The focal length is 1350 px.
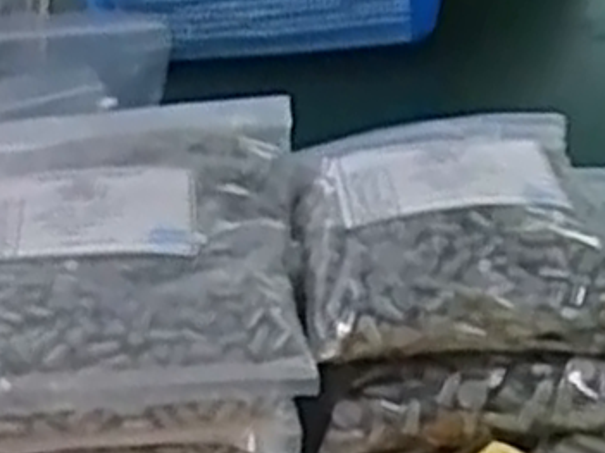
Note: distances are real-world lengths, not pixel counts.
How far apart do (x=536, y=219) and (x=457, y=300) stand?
0.197 feet

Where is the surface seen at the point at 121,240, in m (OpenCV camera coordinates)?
(-0.076, 0.006, 0.566)

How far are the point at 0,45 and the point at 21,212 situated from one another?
0.460 m

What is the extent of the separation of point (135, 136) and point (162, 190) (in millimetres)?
60

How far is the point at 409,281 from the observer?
1.765 ft

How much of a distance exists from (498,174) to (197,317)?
157mm

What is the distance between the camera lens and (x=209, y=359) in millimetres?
519

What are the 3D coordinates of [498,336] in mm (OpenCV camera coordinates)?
(79, 44, 540)

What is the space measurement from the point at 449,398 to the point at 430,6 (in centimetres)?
48.1

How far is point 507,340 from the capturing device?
54.1 cm

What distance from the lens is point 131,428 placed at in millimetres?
538

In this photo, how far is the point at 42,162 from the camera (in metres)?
0.630

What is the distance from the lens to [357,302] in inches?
21.35

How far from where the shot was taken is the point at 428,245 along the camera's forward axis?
1.818ft

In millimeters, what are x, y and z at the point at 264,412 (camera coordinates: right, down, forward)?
(-15, 74, 534)

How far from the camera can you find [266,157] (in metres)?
0.653

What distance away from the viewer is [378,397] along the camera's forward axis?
1.827 ft
